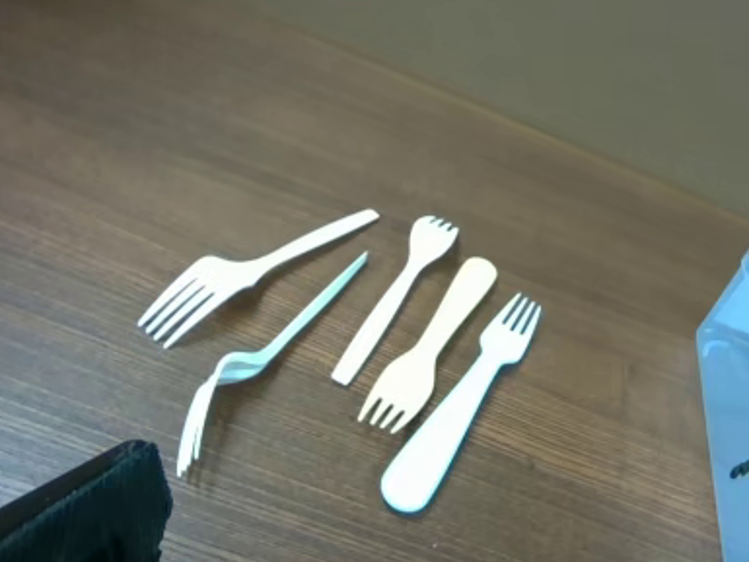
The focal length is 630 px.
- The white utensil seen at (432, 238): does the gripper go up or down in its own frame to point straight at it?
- Down.
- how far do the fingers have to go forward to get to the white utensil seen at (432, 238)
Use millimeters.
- Approx. 300 millimeters.
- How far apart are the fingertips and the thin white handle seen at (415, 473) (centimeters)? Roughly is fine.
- Approx. 19 centimeters.
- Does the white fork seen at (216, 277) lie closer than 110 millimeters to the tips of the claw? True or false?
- False.
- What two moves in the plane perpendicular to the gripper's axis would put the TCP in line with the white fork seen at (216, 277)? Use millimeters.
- Left: 126 millimeters / down: 79 millimeters.
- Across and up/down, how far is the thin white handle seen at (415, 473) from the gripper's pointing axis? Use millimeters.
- Left: 24 millimeters / down: 138 millimeters.
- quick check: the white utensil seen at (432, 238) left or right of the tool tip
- Left.
